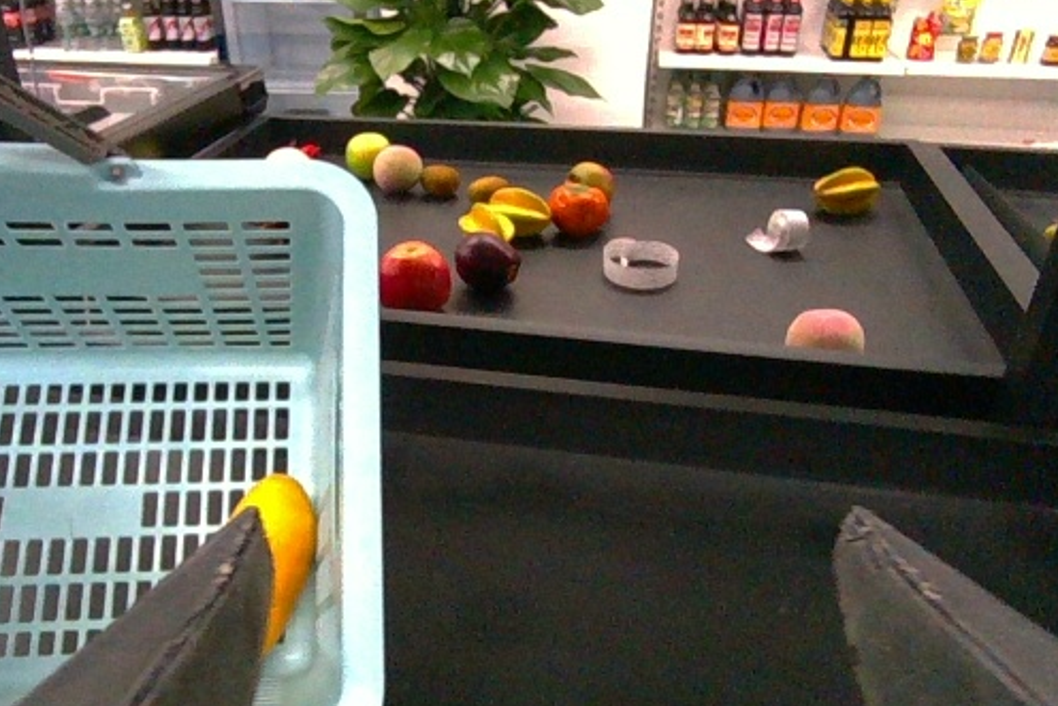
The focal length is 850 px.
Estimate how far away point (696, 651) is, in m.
0.620
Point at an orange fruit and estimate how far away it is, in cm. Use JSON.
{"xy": [282, 502], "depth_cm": 52.2}
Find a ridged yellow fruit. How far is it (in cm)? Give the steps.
Pixel: (845, 193)
Edges: (813, 190), (879, 190)
Size in pixels = 879 − 813 = 66 px
Physical size ≈ 9.5 cm
Distance = focal length × physical size ÷ size in pixels = 850 × 9.5 ÷ 66 = 122.3 cm
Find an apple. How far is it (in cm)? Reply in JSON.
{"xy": [414, 271], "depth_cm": 105.6}
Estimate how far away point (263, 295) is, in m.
0.518
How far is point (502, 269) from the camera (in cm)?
110.4
